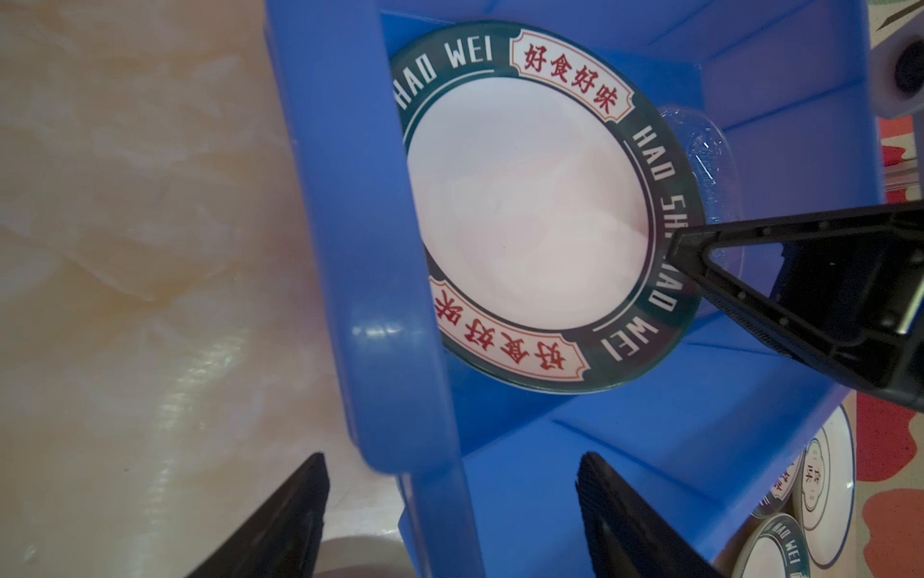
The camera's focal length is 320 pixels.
* **Euclidean distance to the round green-rimmed plate at [556, 193] from fingertips:** 135 mm.
* **TCP to the blue plastic bin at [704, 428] along tool axis:** 46 mm.
* **sideways alignment to the blue plastic bin:** Right: 120 mm.
